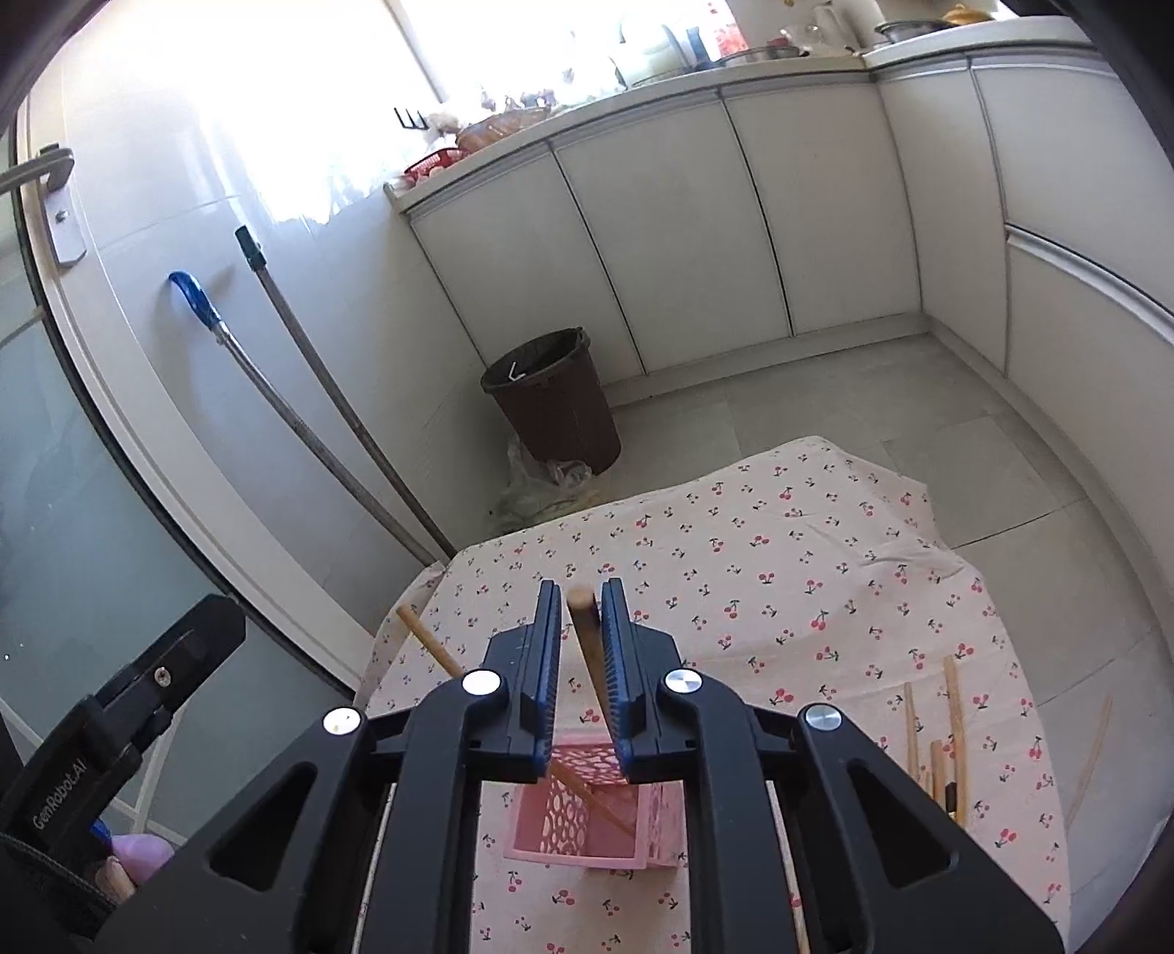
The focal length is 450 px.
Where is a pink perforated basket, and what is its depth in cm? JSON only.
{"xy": [552, 823], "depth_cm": 21.7}
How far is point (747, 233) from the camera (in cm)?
88.1
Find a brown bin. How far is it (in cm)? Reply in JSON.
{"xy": [548, 389], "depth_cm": 90.2}
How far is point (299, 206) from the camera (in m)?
0.614
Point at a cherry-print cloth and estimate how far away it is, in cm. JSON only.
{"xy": [800, 574], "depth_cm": 34.6}
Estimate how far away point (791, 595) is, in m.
0.336
